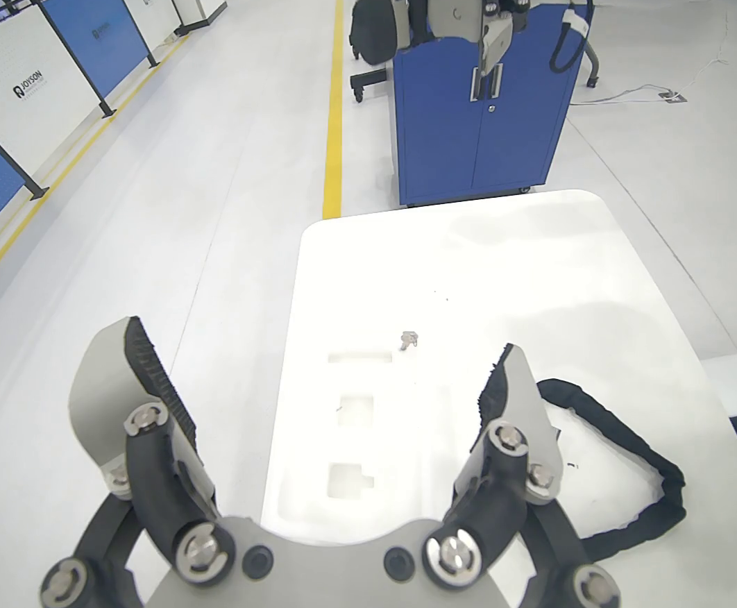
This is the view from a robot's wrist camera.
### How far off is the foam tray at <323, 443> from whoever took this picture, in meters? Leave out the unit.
0.412

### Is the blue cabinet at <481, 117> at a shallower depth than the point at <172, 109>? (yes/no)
yes

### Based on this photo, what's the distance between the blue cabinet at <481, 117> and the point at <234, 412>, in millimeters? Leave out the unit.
1395

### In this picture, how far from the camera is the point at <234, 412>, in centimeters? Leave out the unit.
109.7

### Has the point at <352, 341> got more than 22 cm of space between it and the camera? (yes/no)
yes

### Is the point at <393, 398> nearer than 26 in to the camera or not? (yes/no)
yes

